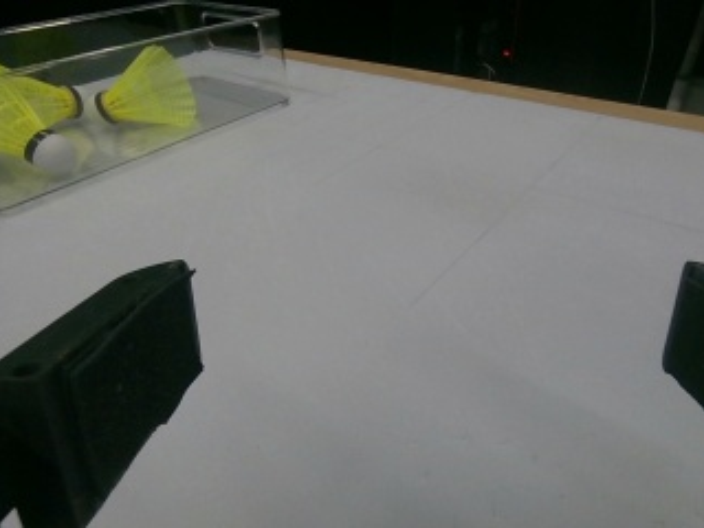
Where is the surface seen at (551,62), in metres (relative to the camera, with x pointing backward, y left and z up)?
(-1.568, -0.677, 0.684)

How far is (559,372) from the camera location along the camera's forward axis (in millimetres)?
179

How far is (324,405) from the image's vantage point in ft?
0.583

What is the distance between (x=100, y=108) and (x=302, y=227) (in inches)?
6.55

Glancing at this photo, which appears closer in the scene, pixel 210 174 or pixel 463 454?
pixel 463 454

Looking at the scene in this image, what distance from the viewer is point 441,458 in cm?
15.6

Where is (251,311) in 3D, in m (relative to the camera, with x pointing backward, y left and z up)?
(-0.222, 0.045, -0.022)

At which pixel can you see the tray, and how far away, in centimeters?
(245, 34), 38.6 centimeters

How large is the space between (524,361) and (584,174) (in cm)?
17.7

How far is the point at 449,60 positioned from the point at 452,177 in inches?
57.08

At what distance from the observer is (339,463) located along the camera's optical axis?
158mm

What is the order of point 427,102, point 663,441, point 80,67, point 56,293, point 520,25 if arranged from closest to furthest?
point 663,441, point 56,293, point 80,67, point 427,102, point 520,25

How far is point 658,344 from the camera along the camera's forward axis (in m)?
0.186

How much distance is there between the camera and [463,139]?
0.362 metres

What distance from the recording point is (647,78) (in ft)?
4.459

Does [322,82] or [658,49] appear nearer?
[322,82]

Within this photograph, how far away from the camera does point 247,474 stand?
0.159m

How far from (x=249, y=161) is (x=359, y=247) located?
141 millimetres
